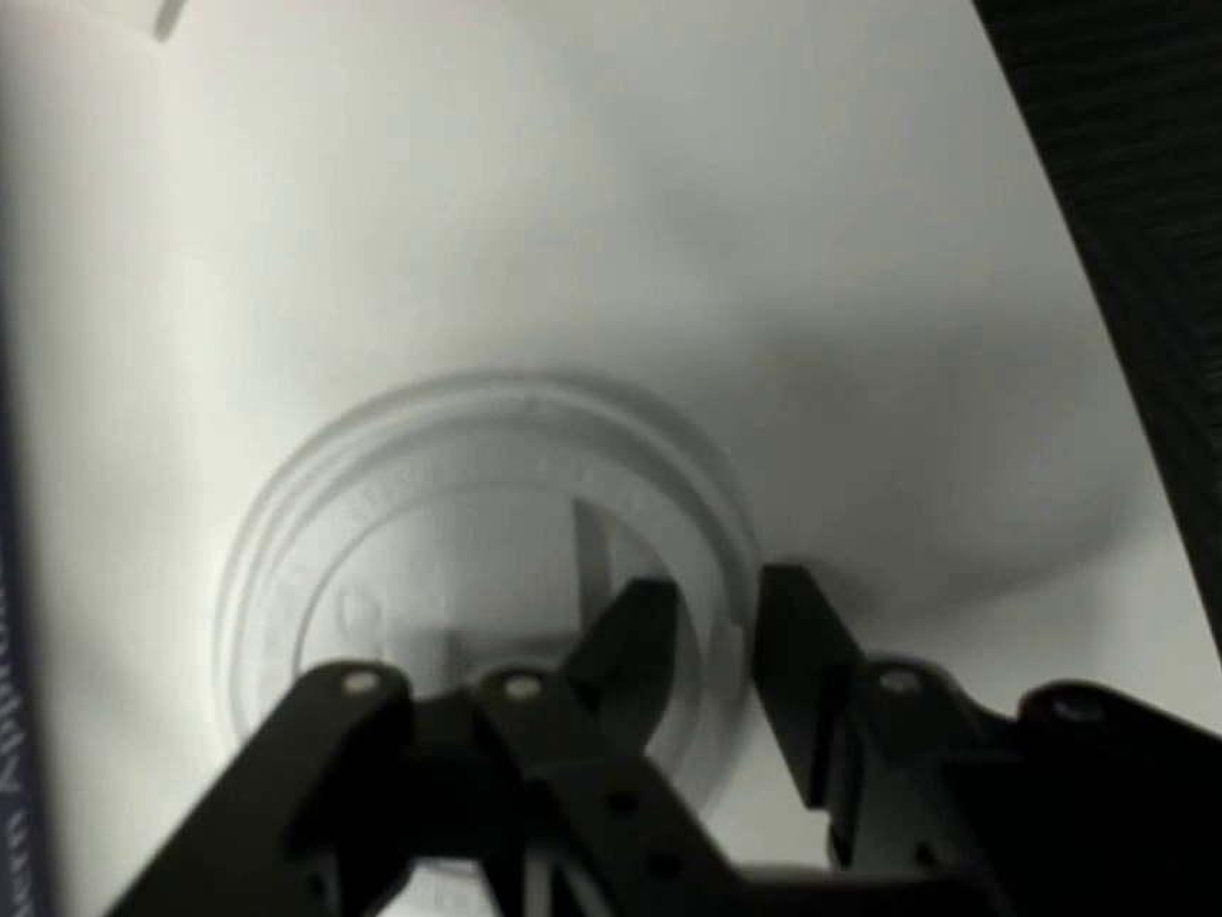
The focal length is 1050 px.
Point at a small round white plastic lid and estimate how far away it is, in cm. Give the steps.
Location: (453, 527)
Edge pixels: (237, 542), (752, 609)
Apparent size = sqrt((752 - 237)^2 + (609 - 542)^2) = 519 px
True size ≈ 8.2 cm
Depth = focal length * true size / apparent size = 1050 * 8.2 / 519 = 16.6 cm
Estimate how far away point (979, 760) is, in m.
0.104
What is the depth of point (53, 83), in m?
0.154
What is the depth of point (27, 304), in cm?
15.8
